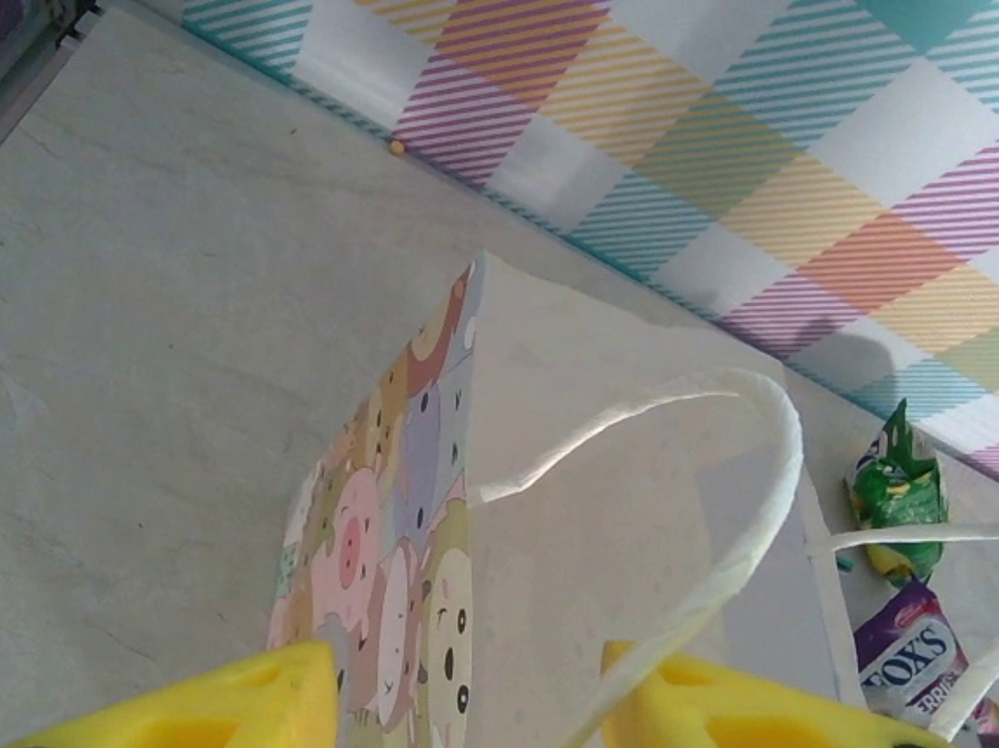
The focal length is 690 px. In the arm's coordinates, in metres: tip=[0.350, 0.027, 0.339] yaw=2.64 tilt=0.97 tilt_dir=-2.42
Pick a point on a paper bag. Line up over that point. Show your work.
Paper bag: at (467, 616)
Where the gripper would land: (196, 719)
Error right in the picture ~ 0.028 m
Error up in the picture ~ 0.018 m
Picture right, in the arm's axes = (cos(yaw), sin(yaw)) = (cos(2.64), sin(2.64)) = (-0.877, 0.481)
Picture up, in the arm's axes = (-sin(yaw), cos(yaw)) = (-0.481, -0.877)
Move = error right * picture right + error up * picture up = 0.028 * (-0.877, 0.481) + 0.018 * (-0.481, -0.877) = (-0.033, -0.002) m
New position = tip + move = (0.350, 0.027) + (-0.033, -0.002) = (0.317, 0.025) m
Distance to move = sqrt((-0.033)**2 + (-0.002)**2) = 0.033 m
Lined up before moving (within 0.02 m)? 0.033 >= 0.02, so no
